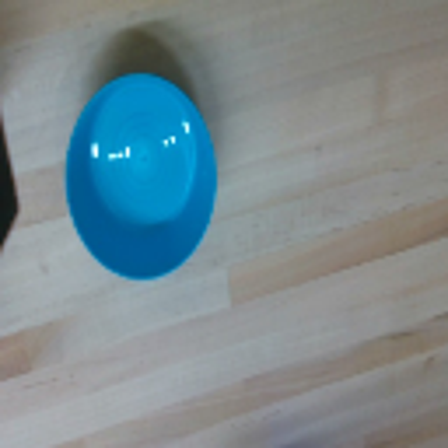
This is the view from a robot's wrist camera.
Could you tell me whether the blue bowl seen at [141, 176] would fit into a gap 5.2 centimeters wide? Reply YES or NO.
NO
